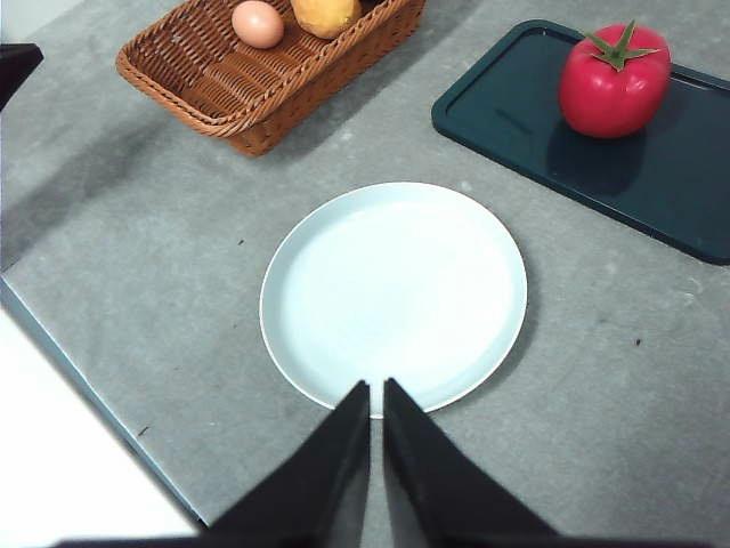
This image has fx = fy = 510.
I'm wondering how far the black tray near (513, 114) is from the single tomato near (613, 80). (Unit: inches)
3.7 in
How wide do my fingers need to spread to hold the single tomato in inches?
2.8 in
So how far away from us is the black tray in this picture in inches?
17.3 in
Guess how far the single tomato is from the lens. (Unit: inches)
14.1 in
